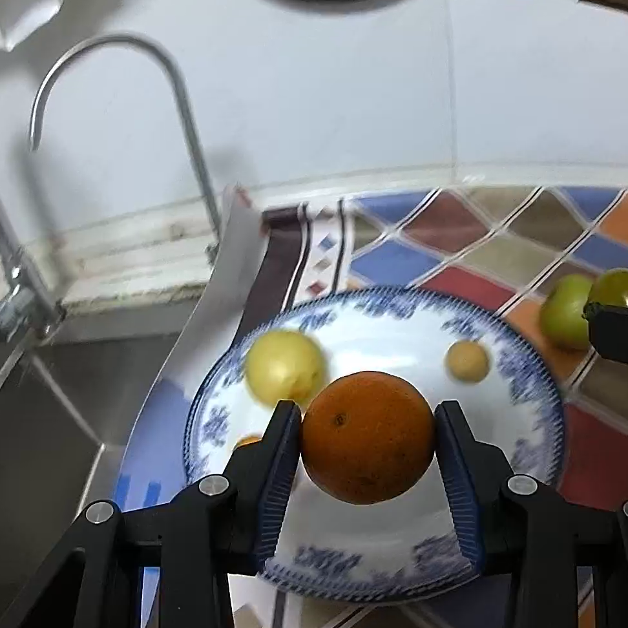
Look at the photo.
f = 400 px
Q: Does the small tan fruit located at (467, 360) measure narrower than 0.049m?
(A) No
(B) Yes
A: (B)
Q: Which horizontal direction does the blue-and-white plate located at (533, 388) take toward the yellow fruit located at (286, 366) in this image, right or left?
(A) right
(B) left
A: (B)
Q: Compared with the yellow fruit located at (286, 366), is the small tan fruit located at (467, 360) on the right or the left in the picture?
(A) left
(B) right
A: (B)
